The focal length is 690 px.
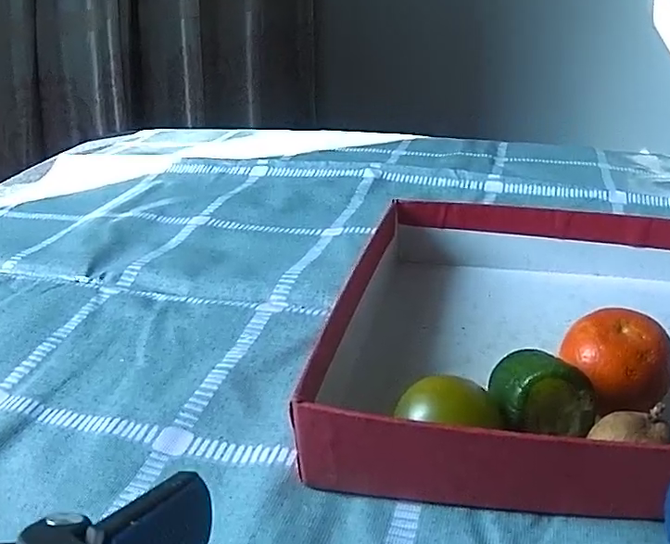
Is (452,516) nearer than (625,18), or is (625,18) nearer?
(452,516)

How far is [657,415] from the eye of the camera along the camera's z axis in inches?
7.74

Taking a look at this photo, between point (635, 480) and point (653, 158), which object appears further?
point (653, 158)

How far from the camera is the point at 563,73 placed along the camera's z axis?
1.128 metres

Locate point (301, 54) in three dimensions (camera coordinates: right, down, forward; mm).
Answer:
(-75, -434, 1336)

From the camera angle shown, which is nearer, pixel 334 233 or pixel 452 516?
pixel 452 516

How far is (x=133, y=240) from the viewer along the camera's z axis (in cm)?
42.2

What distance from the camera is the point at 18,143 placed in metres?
0.865

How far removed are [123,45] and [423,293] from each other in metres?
0.822

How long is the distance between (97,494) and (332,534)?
0.081 meters

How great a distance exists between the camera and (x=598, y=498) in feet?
0.621

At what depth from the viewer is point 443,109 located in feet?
4.161

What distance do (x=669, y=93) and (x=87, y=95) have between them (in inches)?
35.91

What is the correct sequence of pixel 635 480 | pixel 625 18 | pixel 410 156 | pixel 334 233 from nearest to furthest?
pixel 635 480, pixel 334 233, pixel 410 156, pixel 625 18

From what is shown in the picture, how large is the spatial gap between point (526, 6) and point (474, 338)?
3.277 feet

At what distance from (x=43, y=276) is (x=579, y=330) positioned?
0.295m

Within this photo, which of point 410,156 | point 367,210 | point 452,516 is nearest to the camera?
point 452,516

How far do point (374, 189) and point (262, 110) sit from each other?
0.858 meters

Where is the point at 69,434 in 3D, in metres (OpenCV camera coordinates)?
(-0.103, 0.060, 0.246)

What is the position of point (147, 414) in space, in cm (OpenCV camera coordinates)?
(-7.4, 5.4, 25.7)

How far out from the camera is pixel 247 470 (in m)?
0.227

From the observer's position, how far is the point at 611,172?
0.545 metres

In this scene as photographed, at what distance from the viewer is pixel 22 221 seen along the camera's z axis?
18.68 inches
